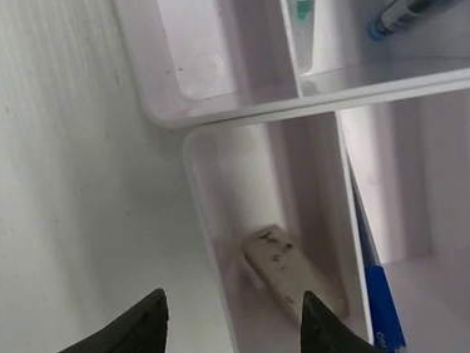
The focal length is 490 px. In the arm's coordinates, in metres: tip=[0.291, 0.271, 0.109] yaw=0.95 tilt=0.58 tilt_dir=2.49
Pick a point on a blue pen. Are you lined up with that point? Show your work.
Blue pen: at (387, 333)
Spot straight below the gripper: (237, 229)
Offset right in the picture: about 0.050 m
Offset up in the picture: about -0.013 m
Picture right, in the arm's axes = (cos(yaw), sin(yaw)) = (cos(0.95), sin(0.95)) = (0.582, 0.813)
Picture up, in the arm's axes = (-sin(yaw), cos(yaw)) = (-0.813, 0.582)
Move = offset right * picture right + offset up * picture up = 0.050 * (0.582, 0.813) + (-0.013) * (-0.813, 0.582) = (0.040, 0.033) m
Goal = tip + move = (0.291, 0.271) + (0.040, 0.033) = (0.331, 0.304) m
Distance to move = sqrt(0.040^2 + 0.033^2) = 0.052 m
Lined up (within 0.02 m)? 0.052 >= 0.02, so no
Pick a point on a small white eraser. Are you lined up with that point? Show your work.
Small white eraser: at (271, 251)
Spot straight below the gripper: (237, 229)
Offset right in the picture: about 0.015 m
Offset up in the picture: about -0.009 m
Picture right, in the arm's axes = (cos(yaw), sin(yaw)) = (cos(0.95), sin(0.95)) = (0.582, 0.813)
Picture up, in the arm's axes = (-sin(yaw), cos(yaw)) = (-0.813, 0.582)
Move = offset right * picture right + offset up * picture up = 0.015 * (0.582, 0.813) + (-0.009) * (-0.813, 0.582) = (0.016, 0.007) m
Goal = tip + move = (0.291, 0.271) + (0.016, 0.007) = (0.307, 0.278) m
Distance to move = sqrt(0.016^2 + 0.007^2) = 0.017 m
Lined up (within 0.02 m)? 0.017 < 0.02, so yes
